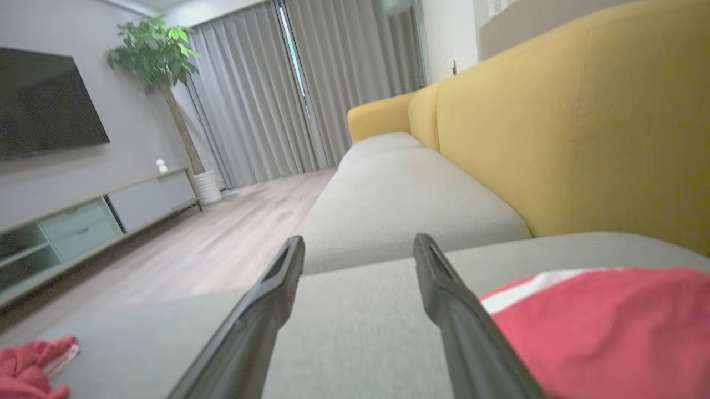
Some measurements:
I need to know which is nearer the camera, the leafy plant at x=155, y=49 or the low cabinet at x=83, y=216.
low cabinet
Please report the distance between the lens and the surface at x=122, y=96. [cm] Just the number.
254.1
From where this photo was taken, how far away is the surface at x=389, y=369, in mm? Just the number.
241
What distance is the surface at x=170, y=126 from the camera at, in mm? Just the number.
3081
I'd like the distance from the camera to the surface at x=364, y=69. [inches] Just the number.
128.1
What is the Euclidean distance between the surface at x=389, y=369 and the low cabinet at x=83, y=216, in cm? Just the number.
240.7
